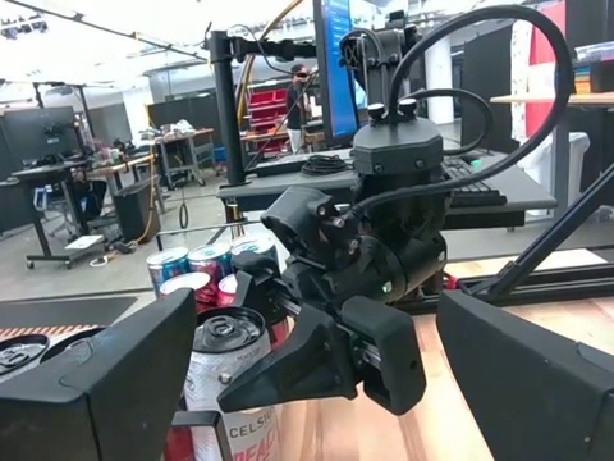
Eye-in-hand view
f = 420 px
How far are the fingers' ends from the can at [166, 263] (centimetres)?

41.6 cm

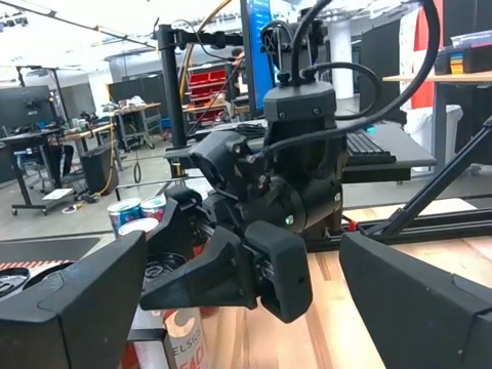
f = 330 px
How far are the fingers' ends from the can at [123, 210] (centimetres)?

41.6 cm

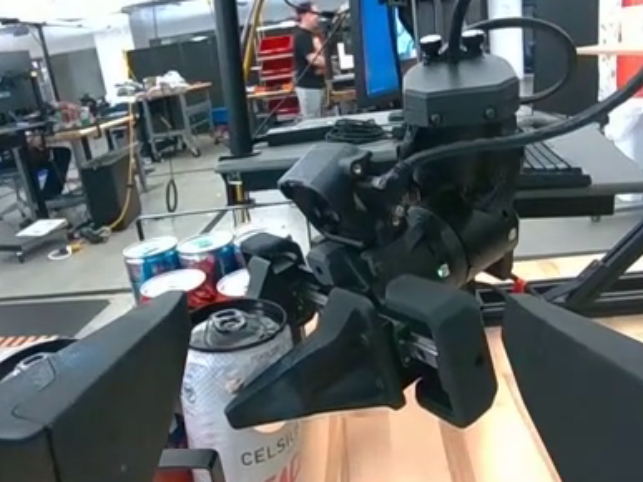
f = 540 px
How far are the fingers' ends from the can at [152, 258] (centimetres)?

41.5 cm

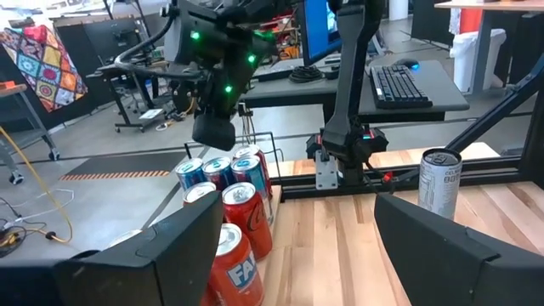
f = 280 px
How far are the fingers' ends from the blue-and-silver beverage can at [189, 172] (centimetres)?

41.5 cm

